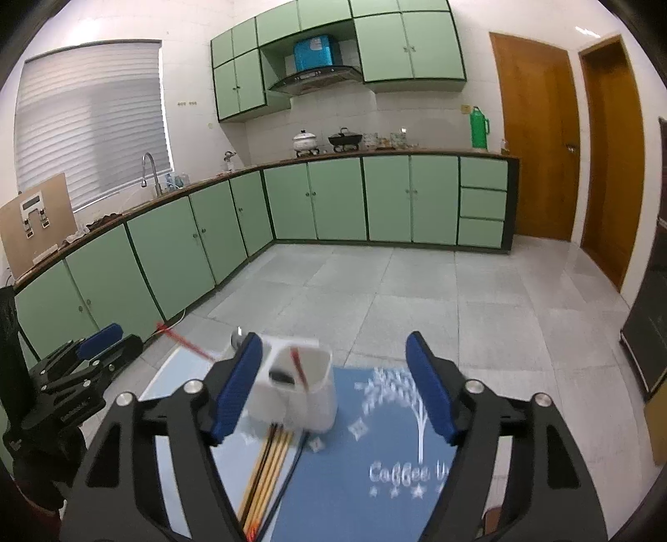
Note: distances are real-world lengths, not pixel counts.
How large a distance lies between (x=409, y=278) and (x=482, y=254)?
72.6cm

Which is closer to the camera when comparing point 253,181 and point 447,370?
point 447,370

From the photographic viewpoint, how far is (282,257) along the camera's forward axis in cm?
217.6

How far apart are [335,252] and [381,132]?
3.984 ft

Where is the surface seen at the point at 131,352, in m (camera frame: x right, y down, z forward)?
(-0.163, 0.063, 0.149)

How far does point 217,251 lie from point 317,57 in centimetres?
187.5

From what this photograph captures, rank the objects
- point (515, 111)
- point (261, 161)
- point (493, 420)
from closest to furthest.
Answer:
point (493, 420)
point (515, 111)
point (261, 161)

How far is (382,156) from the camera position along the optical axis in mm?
1730

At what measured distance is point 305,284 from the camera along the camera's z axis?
67.38 inches

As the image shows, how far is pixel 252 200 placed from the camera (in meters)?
2.090

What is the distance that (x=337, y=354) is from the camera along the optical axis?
1.134 meters

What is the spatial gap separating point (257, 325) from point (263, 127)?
2.243 metres

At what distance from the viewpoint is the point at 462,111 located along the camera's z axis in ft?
5.667

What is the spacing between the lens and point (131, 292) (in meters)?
1.134

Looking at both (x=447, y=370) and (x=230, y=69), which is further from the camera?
(x=230, y=69)

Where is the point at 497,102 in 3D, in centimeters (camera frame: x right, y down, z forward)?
(144.6, -150.9, 153.9)

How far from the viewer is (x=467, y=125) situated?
1775mm

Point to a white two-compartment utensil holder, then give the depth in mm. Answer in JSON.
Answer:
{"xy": [298, 392], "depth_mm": 258}
